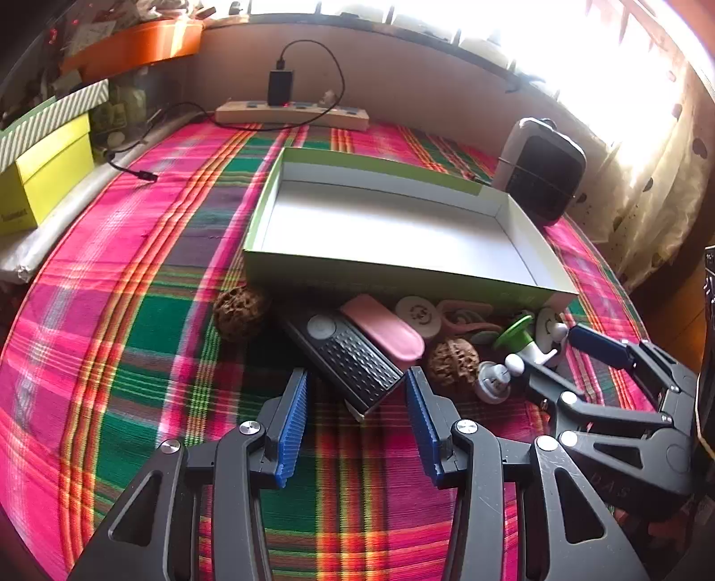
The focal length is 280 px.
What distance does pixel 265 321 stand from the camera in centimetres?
12.5

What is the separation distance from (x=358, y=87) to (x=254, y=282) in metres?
0.49

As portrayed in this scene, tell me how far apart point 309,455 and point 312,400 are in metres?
0.03

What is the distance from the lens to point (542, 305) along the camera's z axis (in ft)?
0.57

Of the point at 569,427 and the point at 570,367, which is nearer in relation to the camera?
the point at 569,427

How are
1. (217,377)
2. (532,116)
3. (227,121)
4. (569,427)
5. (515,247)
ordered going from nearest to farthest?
1. (569,427)
2. (217,377)
3. (515,247)
4. (227,121)
5. (532,116)

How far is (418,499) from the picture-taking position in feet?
0.33

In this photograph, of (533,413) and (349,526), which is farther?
(533,413)

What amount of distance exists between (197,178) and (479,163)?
18.30 inches

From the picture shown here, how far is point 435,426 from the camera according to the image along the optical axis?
0.08 metres

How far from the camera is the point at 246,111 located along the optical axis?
330mm

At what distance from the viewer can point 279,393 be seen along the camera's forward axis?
0.394ft

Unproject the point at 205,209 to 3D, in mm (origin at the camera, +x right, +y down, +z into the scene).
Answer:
(-123, -76, 190)

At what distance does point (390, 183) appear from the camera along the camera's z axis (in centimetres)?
24.5

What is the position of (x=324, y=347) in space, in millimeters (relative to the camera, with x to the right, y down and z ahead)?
(-14, 18, 116)

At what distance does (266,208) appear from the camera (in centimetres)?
16.9

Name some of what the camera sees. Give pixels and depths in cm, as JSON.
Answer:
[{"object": "pink case", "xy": [384, 333], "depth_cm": 12.5}, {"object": "open green-and-white box", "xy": [402, 273], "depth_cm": 13.9}, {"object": "small grey fan", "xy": [541, 170], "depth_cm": 25.4}, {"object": "black remote", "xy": [349, 358], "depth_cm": 11.4}, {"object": "white disc", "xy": [416, 313], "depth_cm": 14.1}]

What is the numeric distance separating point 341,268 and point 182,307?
9.3 centimetres
